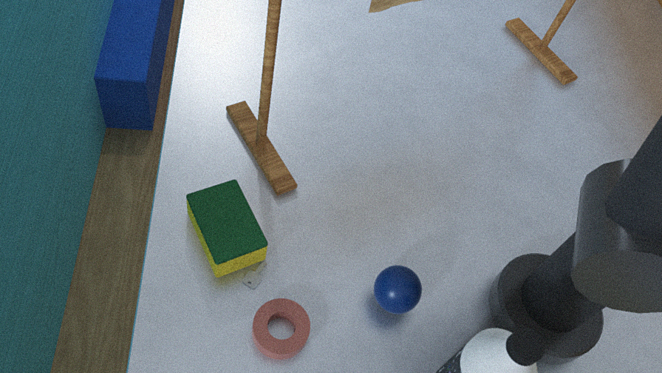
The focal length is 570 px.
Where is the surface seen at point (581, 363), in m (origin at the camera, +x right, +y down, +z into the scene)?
(0.303, 0.213, 0.689)

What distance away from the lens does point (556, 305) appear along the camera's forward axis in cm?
63.0

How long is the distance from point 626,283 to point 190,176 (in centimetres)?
51.8

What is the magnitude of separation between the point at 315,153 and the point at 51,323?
0.99 m

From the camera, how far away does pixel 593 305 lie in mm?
600

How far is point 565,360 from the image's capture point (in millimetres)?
664

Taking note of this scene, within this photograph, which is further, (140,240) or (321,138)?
(140,240)

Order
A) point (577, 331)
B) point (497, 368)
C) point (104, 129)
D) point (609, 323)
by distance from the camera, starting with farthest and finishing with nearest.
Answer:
point (104, 129) > point (609, 323) > point (577, 331) > point (497, 368)

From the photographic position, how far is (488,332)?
54.3 centimetres

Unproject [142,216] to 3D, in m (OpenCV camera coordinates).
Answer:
(-0.565, 0.090, 1.713)

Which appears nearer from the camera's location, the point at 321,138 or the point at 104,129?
the point at 321,138

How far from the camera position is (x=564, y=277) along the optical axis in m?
0.60

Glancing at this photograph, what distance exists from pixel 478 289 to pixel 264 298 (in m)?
0.27

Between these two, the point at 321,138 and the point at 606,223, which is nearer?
the point at 606,223

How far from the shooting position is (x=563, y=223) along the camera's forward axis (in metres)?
0.80

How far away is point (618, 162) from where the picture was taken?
0.56 m

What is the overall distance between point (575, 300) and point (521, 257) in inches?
4.73

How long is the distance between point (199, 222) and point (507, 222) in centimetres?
41.8

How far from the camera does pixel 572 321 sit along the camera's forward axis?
638mm

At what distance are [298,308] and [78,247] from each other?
119.0 centimetres

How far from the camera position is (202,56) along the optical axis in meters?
0.87

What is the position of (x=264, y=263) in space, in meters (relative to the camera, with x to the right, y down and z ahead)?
(-0.080, 0.093, 0.691)

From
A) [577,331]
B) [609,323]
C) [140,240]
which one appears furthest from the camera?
[140,240]
